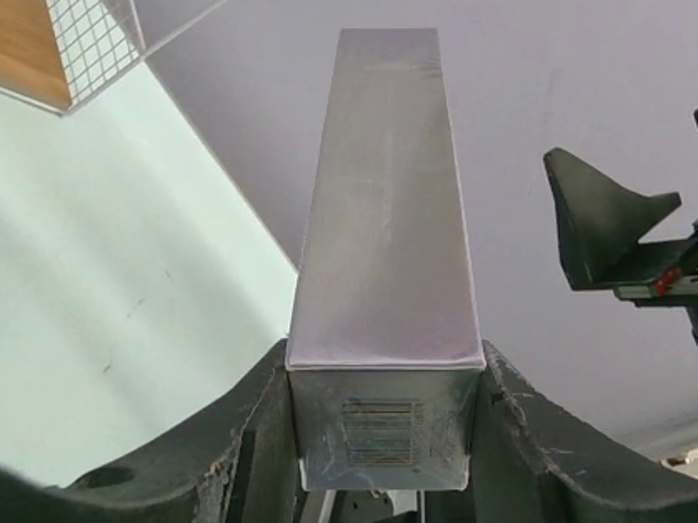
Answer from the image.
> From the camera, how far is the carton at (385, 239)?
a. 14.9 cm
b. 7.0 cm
a. 14.9 cm
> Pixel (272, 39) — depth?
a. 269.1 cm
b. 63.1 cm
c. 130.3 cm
b. 63.1 cm
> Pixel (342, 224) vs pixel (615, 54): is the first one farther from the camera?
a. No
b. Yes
a. No
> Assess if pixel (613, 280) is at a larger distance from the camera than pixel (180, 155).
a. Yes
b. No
b. No
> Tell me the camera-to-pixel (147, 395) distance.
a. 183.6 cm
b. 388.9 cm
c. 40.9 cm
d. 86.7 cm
c. 40.9 cm
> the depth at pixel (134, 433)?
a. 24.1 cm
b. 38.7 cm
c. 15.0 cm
b. 38.7 cm
